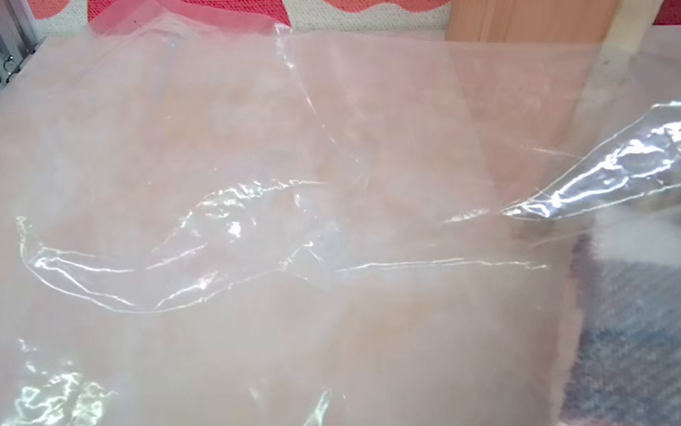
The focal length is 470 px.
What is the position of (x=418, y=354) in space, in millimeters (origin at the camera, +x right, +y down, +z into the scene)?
(31, 55, 189)

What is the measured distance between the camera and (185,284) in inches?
8.36

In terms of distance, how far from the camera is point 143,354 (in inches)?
7.42

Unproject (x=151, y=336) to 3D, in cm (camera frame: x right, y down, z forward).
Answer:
(-8.2, 5.0, 19.4)

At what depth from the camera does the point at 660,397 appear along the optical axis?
4.66 inches

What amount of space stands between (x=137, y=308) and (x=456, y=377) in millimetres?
141

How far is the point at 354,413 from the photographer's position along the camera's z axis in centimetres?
17.3

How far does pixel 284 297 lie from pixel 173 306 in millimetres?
50

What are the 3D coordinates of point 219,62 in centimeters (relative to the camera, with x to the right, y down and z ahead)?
(-9.2, -10.4, 35.3)

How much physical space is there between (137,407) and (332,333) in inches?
3.23

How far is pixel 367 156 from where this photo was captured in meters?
0.275

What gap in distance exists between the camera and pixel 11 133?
297 mm

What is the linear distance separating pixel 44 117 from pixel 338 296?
0.793 ft

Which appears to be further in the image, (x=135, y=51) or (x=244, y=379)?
(x=135, y=51)

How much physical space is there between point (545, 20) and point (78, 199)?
0.248 m

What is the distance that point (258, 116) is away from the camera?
0.999 feet

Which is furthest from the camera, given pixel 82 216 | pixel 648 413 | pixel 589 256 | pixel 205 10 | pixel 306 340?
pixel 205 10

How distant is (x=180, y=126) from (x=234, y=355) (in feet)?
0.540

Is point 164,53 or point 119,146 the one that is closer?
point 119,146

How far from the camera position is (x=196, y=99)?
0.320 m

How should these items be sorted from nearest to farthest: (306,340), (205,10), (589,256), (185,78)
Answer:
(589,256) → (306,340) → (185,78) → (205,10)

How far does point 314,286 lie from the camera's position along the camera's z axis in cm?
21.1

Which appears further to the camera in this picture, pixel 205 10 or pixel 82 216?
pixel 205 10
